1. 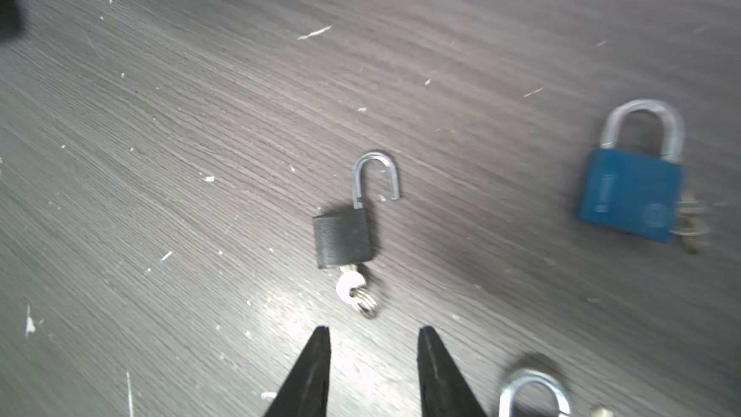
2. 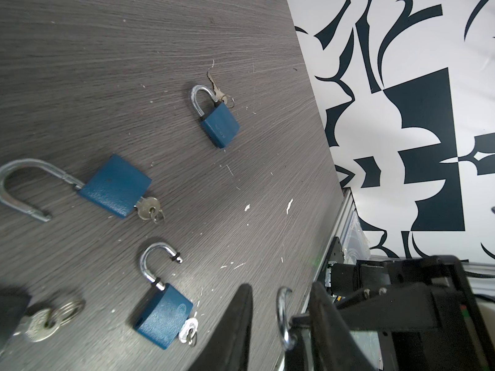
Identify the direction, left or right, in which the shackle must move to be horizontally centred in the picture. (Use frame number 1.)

left

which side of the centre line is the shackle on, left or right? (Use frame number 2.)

left

